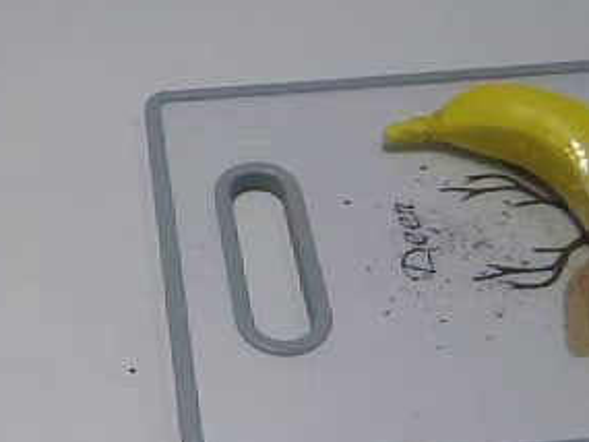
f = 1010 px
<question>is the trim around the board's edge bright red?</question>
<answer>no, it's grey</answer>
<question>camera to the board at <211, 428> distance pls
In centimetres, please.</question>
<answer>About 38.6 centimeters</answer>
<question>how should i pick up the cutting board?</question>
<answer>clear off whatever is resting on it first, then grip it through the handle slot.</answer>
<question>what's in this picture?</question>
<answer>a light cutting board with a handle slot and a printed branching antler design lies on a pale surface, with a yellow banana and part of a tan object on it.</answer>
